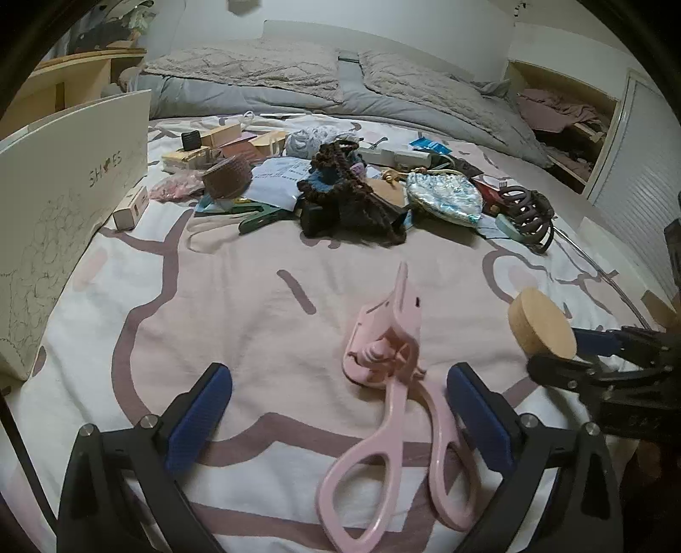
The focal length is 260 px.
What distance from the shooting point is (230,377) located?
9.9cm

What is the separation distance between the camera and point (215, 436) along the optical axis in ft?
0.266

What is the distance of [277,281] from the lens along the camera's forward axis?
0.147 m

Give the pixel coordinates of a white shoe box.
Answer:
[55,204]

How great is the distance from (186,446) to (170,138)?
19.18 inches

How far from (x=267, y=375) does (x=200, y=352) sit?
34 millimetres

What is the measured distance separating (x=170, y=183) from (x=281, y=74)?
0.687m

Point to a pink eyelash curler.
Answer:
[396, 383]

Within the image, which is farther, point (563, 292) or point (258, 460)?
point (563, 292)

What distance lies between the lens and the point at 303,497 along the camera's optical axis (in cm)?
7.2

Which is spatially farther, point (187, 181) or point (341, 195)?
point (187, 181)

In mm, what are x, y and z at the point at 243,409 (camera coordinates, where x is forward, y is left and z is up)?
(92, 38, -47)

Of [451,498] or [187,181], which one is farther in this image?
[187,181]

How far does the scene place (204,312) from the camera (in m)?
0.123

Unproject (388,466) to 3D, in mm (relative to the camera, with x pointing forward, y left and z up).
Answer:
(82, -19, -66)

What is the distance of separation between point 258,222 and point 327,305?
0.294ft

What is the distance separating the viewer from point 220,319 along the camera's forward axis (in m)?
0.121

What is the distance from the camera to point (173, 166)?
24.1 cm

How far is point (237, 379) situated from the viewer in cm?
10.1
